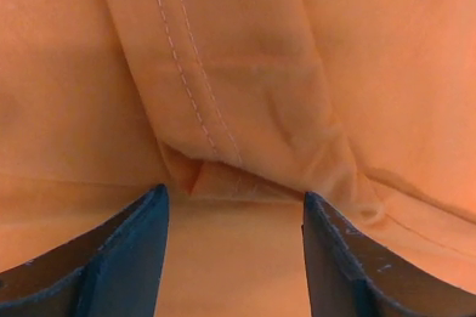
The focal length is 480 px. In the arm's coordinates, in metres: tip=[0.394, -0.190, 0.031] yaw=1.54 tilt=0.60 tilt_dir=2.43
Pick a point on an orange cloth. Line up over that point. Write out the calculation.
Orange cloth: pixel (398, 33)
Going straight down, the gripper lands at: (229, 194)
Error right in the picture: about 0.065 m
Error up in the picture: about 0.046 m
Picture right, in the arm's axes = (cos(yaw), sin(yaw)) = (cos(1.54), sin(1.54)) = (0.031, 1.000)
Picture up, in the arm's axes = (-sin(yaw), cos(yaw)) = (-1.000, 0.031)
Move = error right * picture right + error up * picture up = 0.065 * (0.031, 1.000) + 0.046 * (-1.000, 0.031) = (-0.044, 0.066) m
Target = tip + move = (0.394, -0.190) + (-0.044, 0.066) = (0.350, -0.124) m
Distance to move = sqrt((-0.044)^2 + 0.066^2) = 0.079 m
Lined up already (within 0.02 m)? 0.079 >= 0.02, so no
